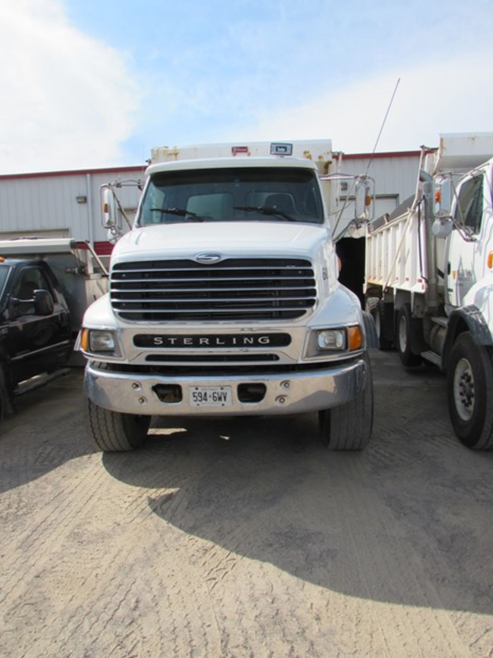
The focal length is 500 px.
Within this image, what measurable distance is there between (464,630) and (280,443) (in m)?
2.49

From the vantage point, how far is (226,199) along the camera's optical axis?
5.06m

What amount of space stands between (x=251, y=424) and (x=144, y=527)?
2.04 m

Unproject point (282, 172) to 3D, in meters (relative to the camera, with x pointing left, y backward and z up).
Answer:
(-0.37, -5.22, 1.62)

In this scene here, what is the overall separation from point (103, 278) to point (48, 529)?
571cm

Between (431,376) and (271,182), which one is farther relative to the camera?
(431,376)

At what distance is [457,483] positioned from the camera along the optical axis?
392 cm

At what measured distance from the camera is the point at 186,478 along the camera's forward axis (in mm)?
4050

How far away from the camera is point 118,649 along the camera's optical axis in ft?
7.62

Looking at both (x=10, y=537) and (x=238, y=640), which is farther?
(x=10, y=537)

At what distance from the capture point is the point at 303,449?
459 centimetres

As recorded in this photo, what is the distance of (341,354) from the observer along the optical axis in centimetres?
374

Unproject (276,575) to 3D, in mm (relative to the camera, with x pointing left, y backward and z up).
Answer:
(-170, -2827, -1399)

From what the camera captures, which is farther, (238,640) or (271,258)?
(271,258)

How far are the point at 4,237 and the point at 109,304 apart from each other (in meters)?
16.2

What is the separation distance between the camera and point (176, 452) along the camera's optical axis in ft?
15.0

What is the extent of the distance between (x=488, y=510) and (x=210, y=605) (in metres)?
2.11

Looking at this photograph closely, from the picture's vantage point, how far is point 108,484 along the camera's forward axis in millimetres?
4052

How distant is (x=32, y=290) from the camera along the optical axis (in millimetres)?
6653

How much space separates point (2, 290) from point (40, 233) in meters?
12.9

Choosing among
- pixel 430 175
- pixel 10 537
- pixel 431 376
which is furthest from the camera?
pixel 431 376

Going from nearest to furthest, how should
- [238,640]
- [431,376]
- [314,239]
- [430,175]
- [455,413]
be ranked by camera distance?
[238,640] < [314,239] < [455,413] < [430,175] < [431,376]

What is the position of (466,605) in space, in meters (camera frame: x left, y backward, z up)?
(-1.13, -2.56, -1.42)
